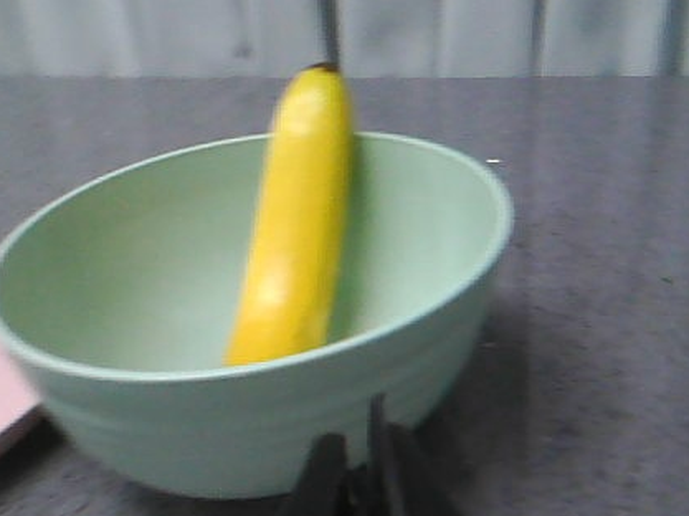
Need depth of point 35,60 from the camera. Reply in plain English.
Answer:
Its depth is about 918mm.
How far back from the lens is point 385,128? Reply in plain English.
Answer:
Roughly 676mm.
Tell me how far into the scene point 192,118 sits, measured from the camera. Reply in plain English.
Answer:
Estimated at 744mm.
